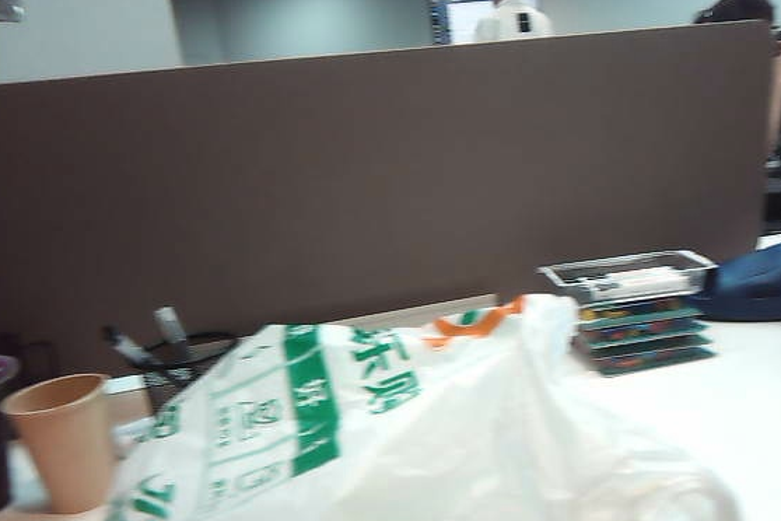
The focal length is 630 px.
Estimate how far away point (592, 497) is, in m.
0.22
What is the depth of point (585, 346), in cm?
68.5
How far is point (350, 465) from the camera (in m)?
0.25
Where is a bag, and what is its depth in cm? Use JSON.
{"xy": [434, 450], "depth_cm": 26.2}
